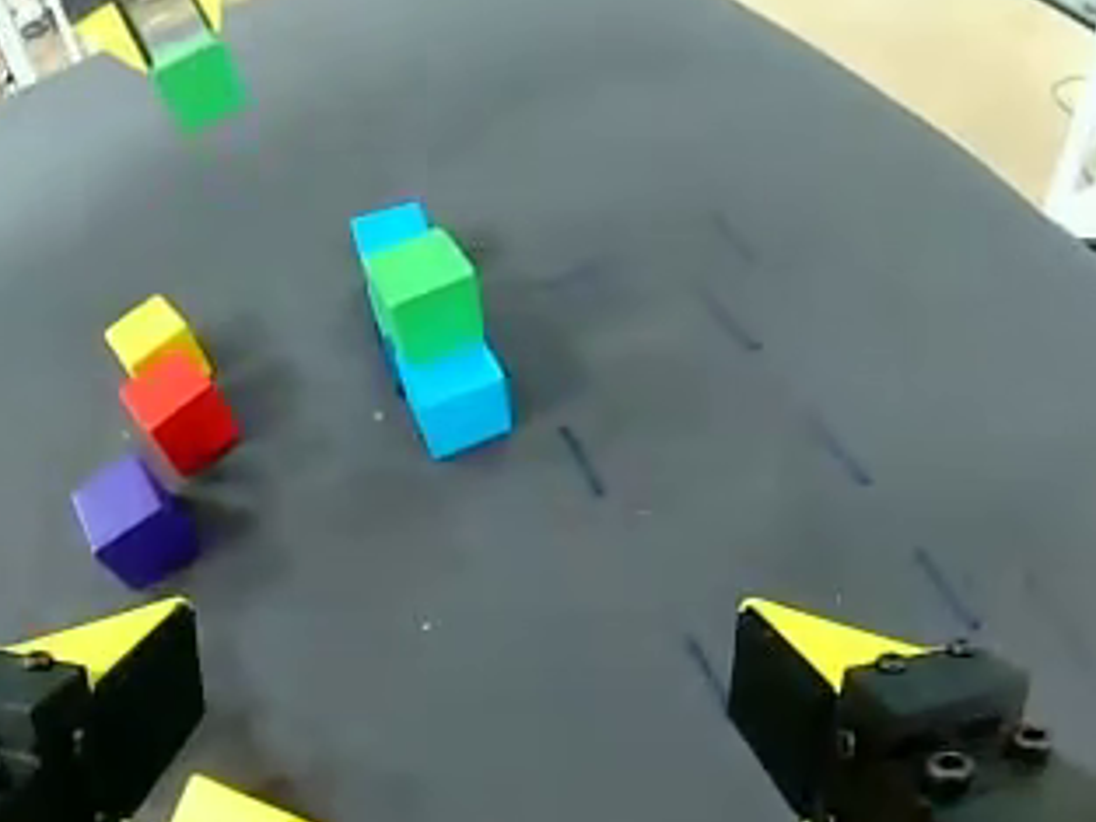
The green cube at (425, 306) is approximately three centimetres in width.
